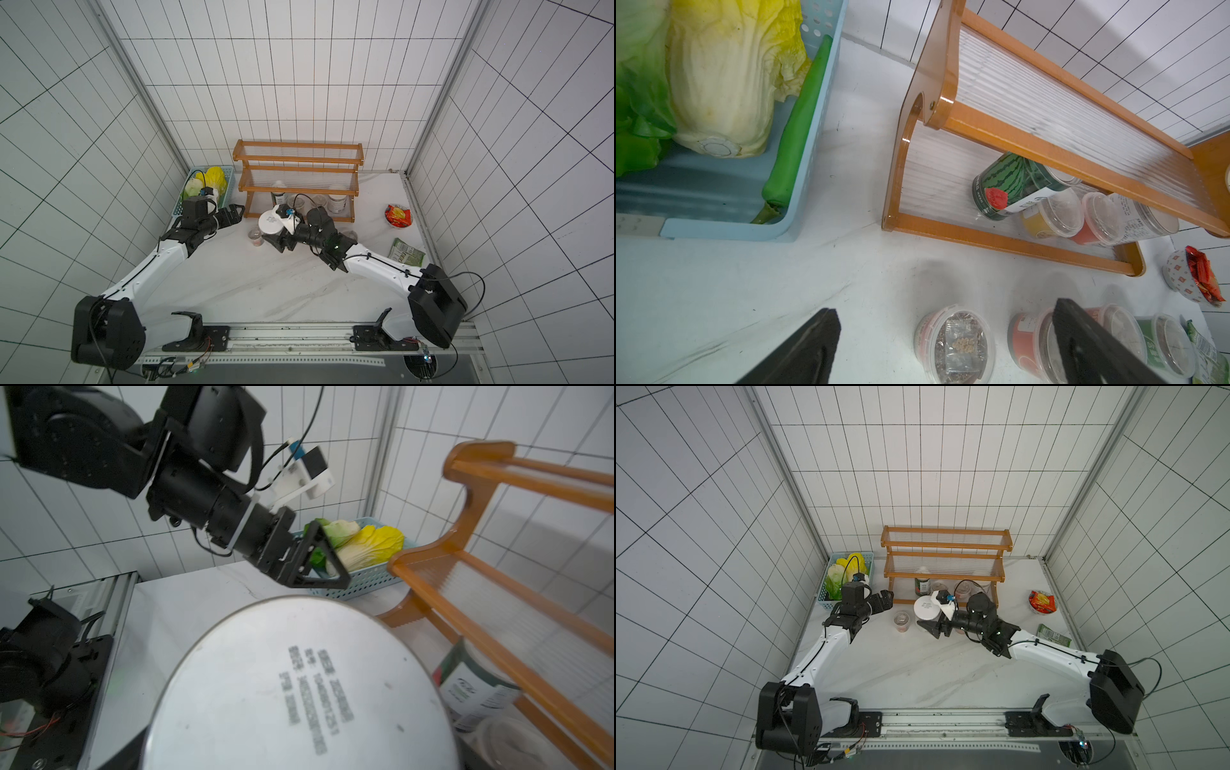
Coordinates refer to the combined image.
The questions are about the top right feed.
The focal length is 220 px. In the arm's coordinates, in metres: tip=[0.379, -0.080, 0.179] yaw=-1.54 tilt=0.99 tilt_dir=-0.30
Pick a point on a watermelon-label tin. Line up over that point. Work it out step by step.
Watermelon-label tin: pixel (1012, 186)
Going straight down, the gripper lands at: (864, 307)
Offset right in the picture ≈ 0.137 m
Offset up in the picture ≈ 0.118 m
Picture right, in the arm's axes = (cos(yaw), sin(yaw)) = (cos(-1.54), sin(-1.54)) = (0.031, -1.000)
Picture up, in the arm's axes = (-sin(yaw), cos(yaw)) = (1.000, 0.031)
Move = offset right * picture right + offset up * picture up = 0.137 * (0.031, -1.000) + 0.118 * (1.000, 0.031) = (0.122, -0.133) m
Target = tip + move = (0.379, -0.080) + (0.122, -0.133) = (0.501, -0.213) m
Length of the move = sqrt(0.122^2 + (-0.133)^2) = 0.180 m
Lined up already (within 0.02 m)? 0.180 >= 0.02, so no
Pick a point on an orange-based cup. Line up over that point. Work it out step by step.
Orange-based cup: pixel (1051, 212)
Going straight down, the gripper lands at: (864, 307)
Offset right in the picture ≈ 0.218 m
Offset up in the picture ≈ 0.104 m
Picture right, in the arm's axes = (cos(yaw), sin(yaw)) = (cos(-1.54), sin(-1.54)) = (0.031, -1.000)
Picture up, in the arm's axes = (-sin(yaw), cos(yaw)) = (1.000, 0.031)
Move = offset right * picture right + offset up * picture up = 0.218 * (0.031, -1.000) + 0.104 * (1.000, 0.031) = (0.111, -0.215) m
Target = tip + move = (0.379, -0.080) + (0.111, -0.215) = (0.490, -0.295) m
Length of the move = sqrt(0.111^2 + (-0.215)^2) = 0.242 m
Lined up already (within 0.02 m)? 0.242 >= 0.02, so no
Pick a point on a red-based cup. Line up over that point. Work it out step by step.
Red-based cup: pixel (1098, 219)
Going straight down, the gripper lands at: (864, 307)
Offset right in the picture ≈ 0.316 m
Offset up in the picture ≈ 0.108 m
Picture right, in the arm's axes = (cos(yaw), sin(yaw)) = (cos(-1.54), sin(-1.54)) = (0.031, -1.000)
Picture up, in the arm's axes = (-sin(yaw), cos(yaw)) = (1.000, 0.031)
Move = offset right * picture right + offset up * picture up = 0.316 * (0.031, -1.000) + 0.108 * (1.000, 0.031) = (0.118, -0.313) m
Target = tip + move = (0.379, -0.080) + (0.118, -0.313) = (0.497, -0.393) m
Length of the move = sqrt(0.118^2 + (-0.313)^2) = 0.335 m
Lined up already (within 0.02 m)? 0.335 >= 0.02, so no
